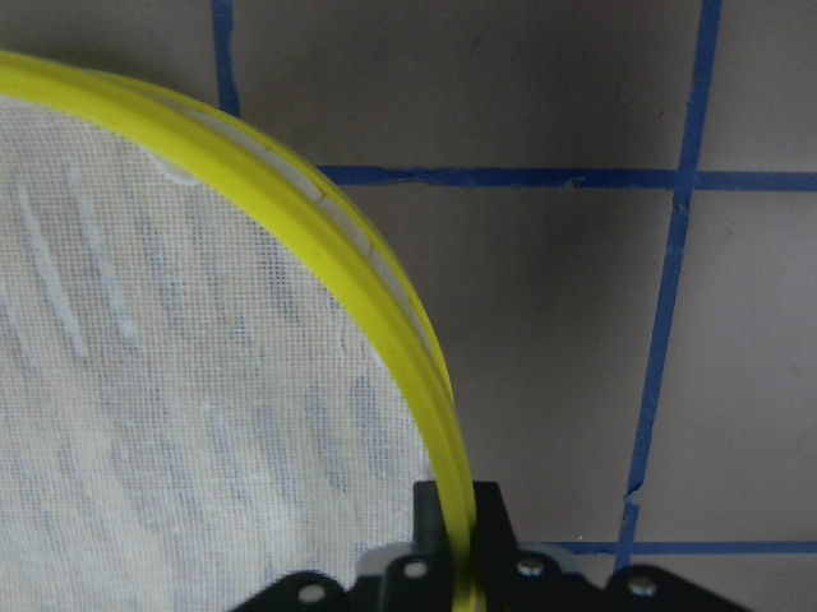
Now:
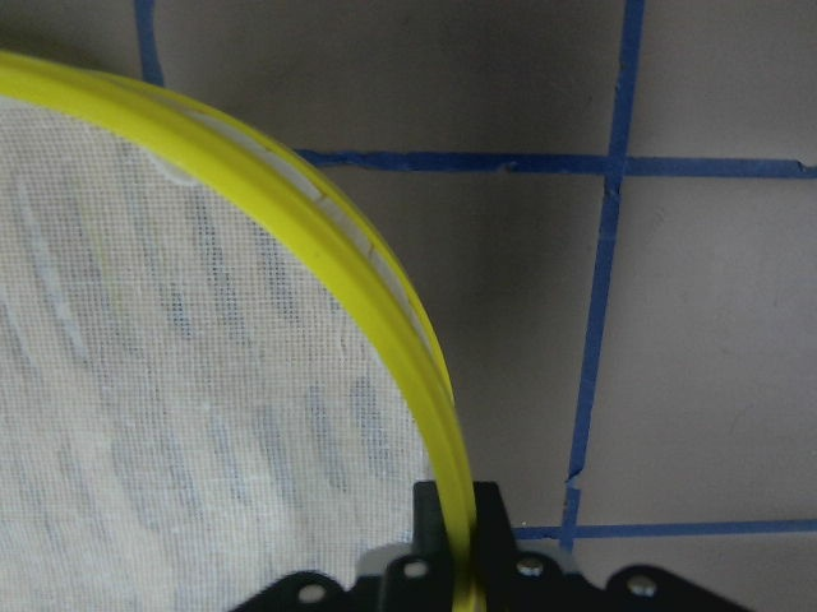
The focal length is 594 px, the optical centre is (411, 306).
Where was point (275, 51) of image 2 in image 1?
[347, 70]
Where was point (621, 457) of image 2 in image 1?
[682, 472]
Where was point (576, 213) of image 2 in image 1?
[643, 228]
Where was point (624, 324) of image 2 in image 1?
[690, 339]
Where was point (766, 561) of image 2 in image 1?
out of view
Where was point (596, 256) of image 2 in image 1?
[663, 271]
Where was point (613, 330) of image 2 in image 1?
[678, 346]
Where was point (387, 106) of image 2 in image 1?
[456, 122]
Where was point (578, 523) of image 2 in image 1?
[636, 539]
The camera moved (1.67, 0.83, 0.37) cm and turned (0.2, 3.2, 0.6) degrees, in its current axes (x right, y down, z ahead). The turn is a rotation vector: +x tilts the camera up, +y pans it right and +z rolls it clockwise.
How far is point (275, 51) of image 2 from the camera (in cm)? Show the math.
Same point in image 1: (347, 70)
Lens distortion: small
Corrected for the turn = (347, 70) rotated by (-0.2, -3.2, -0.6) degrees = (311, 71)
Parallax in x = 311 - 275 = 36 px
Pixels from centre = 311 - 411 = -100 px
Depth = (focal length * move right - pixels from centre * move ahead) / parallax = (594 * 1.67 - (-100) * 0.37) / 36 = (991.98 - (-37)) / 36 = 1028.98 / 36 = 28.6 cm
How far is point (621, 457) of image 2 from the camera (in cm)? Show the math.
Same point in image 1: (682, 472)
Lens distortion: small
Corrected for the turn = (682, 472) rotated by (-0.2, -3.2, -0.6) degrees = (645, 468)
Parallax in x = 645 - 621 = 24 px
Pixels from centre = 645 - 411 = 234 px
Depth = (focal length * move right - pixels from centre * move ahead) / parallax = (594 * 1.67 - 234 * 0.37) / 24 = (991.98 - 86.58) / 24 = 905.4 / 24 = 37.7 cm
